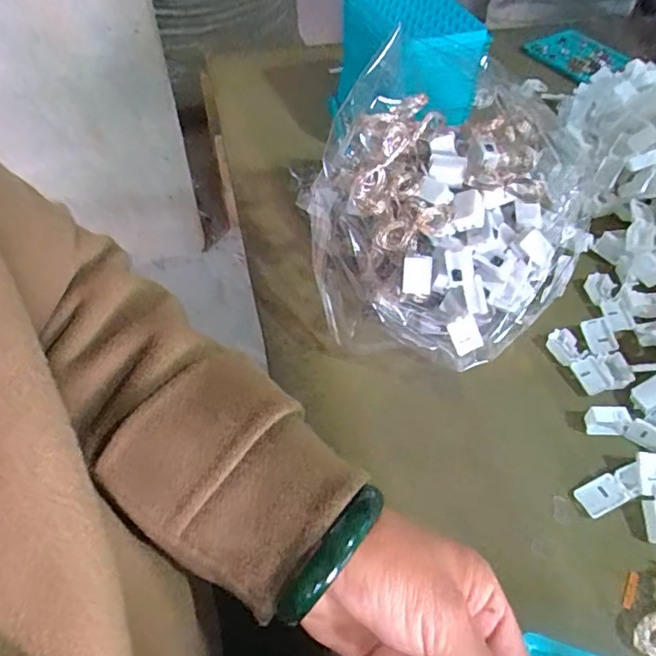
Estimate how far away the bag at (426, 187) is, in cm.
40.3
